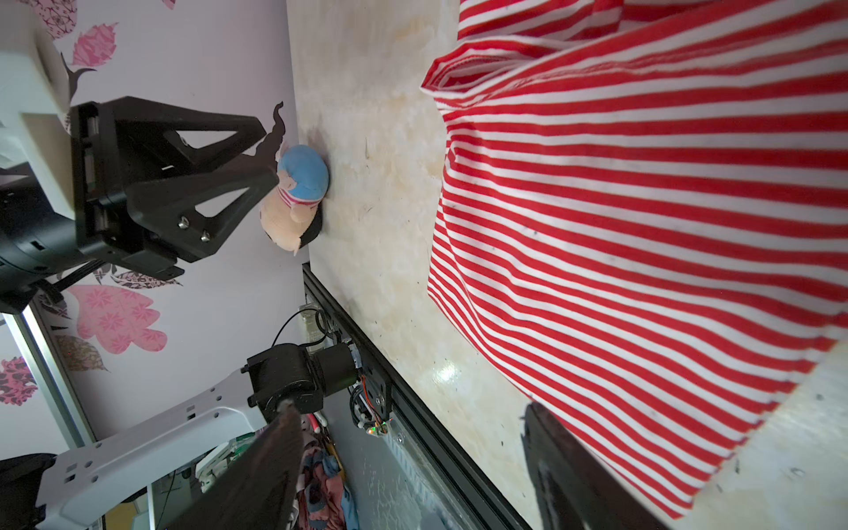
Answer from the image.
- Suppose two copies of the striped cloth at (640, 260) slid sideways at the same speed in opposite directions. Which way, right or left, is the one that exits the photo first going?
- Right.
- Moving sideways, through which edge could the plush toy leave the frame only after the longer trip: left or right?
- Right.
